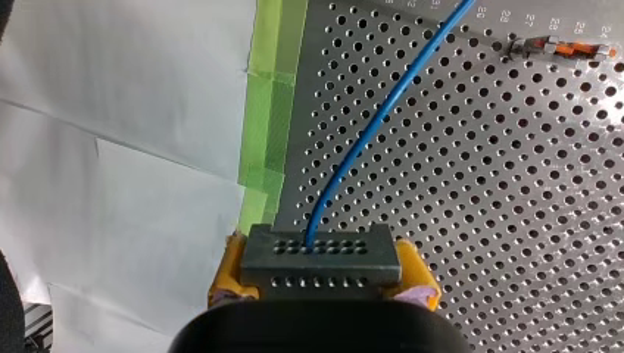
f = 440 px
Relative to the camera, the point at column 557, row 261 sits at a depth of forty-three centimetres.
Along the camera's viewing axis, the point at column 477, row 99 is forty centimetres out.
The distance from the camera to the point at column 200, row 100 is forty-seven centimetres.
